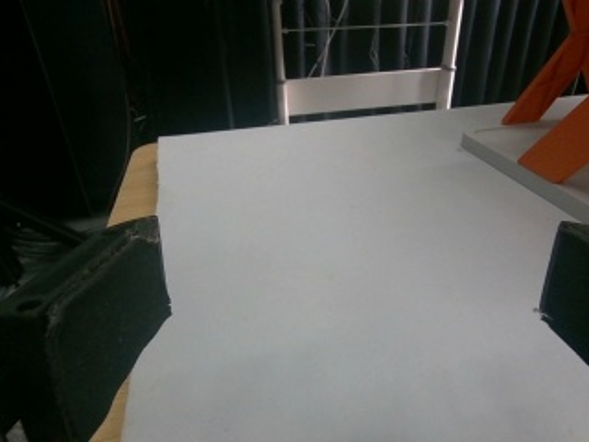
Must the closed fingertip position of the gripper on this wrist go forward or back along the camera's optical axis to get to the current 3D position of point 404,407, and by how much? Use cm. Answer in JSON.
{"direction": "forward", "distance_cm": 2.6}

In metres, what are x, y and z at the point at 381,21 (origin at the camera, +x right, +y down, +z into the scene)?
(0.370, -0.844, 1.664)

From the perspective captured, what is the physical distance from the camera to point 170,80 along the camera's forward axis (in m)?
1.521

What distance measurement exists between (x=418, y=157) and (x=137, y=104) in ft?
4.366

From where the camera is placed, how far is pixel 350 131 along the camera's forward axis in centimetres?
39.5

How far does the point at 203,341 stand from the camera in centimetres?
17.2

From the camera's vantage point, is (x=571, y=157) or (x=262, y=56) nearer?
(x=571, y=157)

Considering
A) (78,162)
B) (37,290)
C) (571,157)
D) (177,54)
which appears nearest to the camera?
(37,290)

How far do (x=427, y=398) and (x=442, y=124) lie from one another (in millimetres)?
323

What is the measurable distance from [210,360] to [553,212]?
8.73 inches

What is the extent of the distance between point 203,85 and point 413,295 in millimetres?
1538

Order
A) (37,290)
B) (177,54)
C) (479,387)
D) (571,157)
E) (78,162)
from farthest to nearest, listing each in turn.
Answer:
(177,54) > (78,162) > (571,157) > (479,387) > (37,290)

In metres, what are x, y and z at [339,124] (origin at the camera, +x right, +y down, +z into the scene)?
(0.047, -0.101, 0.415)

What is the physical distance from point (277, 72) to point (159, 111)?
19.09 inches

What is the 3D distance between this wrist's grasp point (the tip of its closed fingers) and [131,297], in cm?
5.9

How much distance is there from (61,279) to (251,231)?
0.181m

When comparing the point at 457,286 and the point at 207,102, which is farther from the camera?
the point at 207,102

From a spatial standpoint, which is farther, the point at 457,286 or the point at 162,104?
the point at 162,104

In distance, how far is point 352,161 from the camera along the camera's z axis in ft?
1.085

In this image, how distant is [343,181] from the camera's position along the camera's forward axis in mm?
298

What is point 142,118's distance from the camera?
147.1cm

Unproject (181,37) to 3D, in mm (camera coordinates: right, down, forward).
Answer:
(-408, -663, 1464)

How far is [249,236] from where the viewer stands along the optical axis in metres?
0.241

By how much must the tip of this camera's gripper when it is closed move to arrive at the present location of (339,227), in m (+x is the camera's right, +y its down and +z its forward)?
(0.012, -0.004, 0.130)

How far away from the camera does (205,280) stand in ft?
0.679

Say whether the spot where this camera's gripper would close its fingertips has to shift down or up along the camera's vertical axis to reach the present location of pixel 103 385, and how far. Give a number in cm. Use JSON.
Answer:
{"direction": "down", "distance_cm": 2.0}

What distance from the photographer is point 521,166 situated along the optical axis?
0.275m
